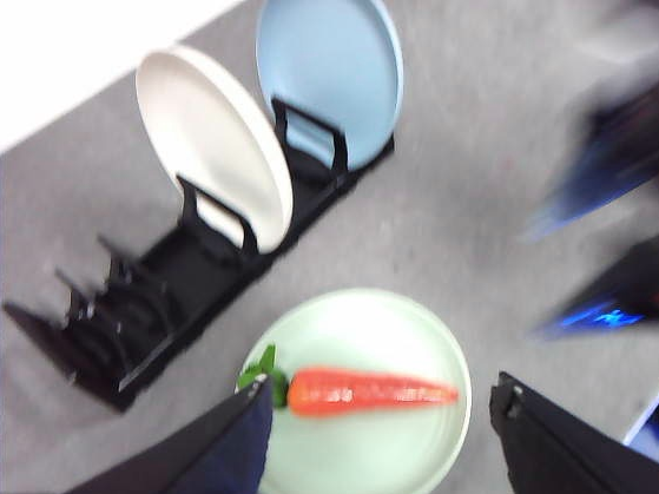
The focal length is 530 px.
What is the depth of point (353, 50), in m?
0.55
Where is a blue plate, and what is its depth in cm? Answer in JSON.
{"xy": [329, 53], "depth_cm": 56.8}
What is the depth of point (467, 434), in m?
0.45
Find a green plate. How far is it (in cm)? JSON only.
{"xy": [353, 471], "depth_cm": 44.1}
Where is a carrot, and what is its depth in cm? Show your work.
Pixel: (321, 392)
Endpoints: (288, 392), (456, 392)
Span in pixels = 456 - 288 = 168 px
True span ≈ 14.3 cm
Distance = focal length * true span / span in pixels = 530 * 14.3 / 168 = 45.1 cm
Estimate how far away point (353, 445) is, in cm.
45.3
